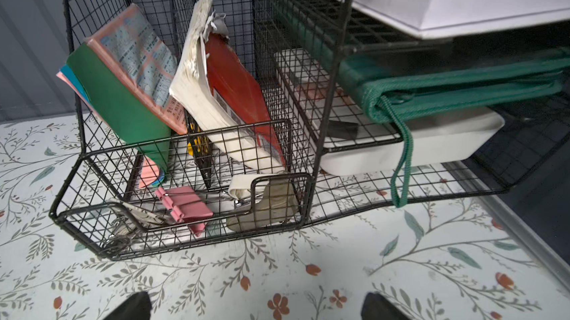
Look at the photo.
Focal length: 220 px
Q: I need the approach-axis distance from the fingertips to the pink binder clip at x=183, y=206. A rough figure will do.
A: About 11cm.
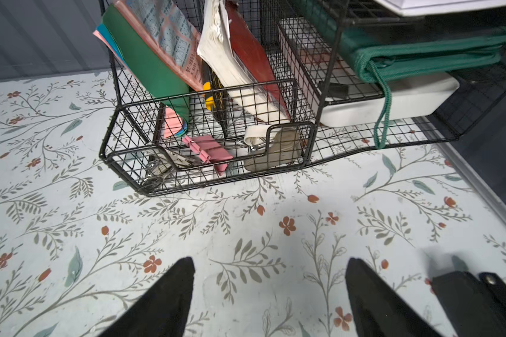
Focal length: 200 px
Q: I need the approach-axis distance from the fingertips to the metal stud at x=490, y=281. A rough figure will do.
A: About 4cm.
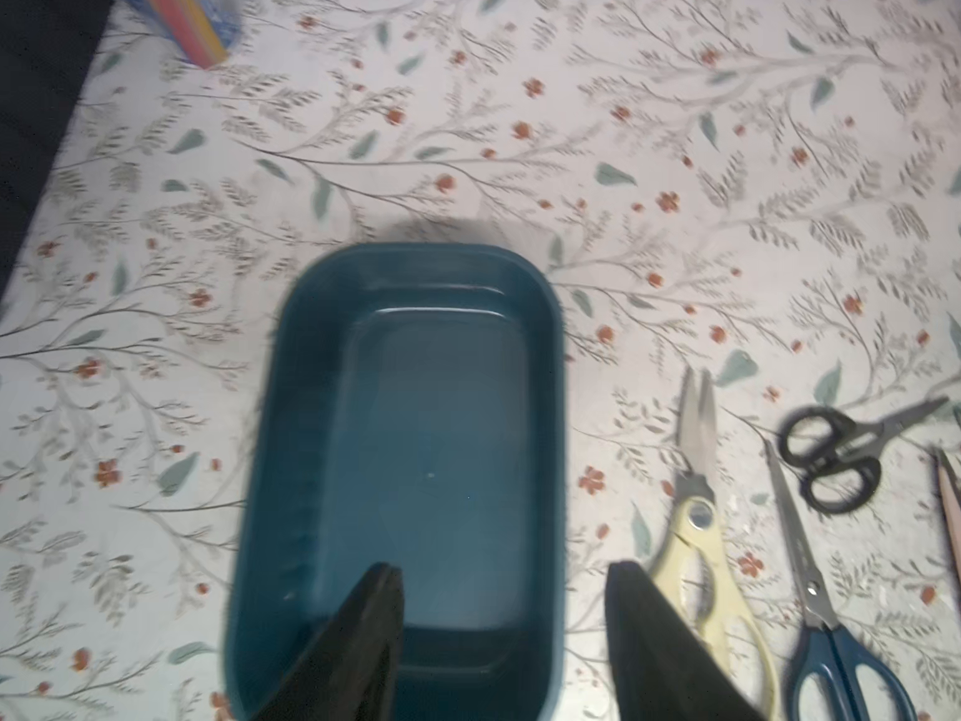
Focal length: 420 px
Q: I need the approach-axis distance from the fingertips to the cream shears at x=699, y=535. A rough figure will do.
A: About 12cm.
